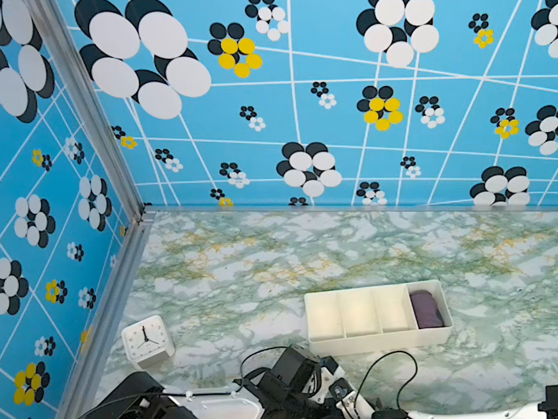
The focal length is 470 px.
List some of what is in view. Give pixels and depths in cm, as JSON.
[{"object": "purple rolled sock", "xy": [426, 309], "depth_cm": 97.0}]
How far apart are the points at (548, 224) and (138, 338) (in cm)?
99.9
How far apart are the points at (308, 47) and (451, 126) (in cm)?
37.0
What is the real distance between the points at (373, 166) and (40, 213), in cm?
72.7
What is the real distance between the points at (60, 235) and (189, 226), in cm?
30.8
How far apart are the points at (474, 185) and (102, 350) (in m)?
0.96
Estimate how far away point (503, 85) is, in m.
1.00
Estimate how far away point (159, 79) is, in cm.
99.3
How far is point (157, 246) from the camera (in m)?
1.15
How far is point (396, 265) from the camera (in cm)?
111.6
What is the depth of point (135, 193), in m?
1.22
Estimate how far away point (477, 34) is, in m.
0.92
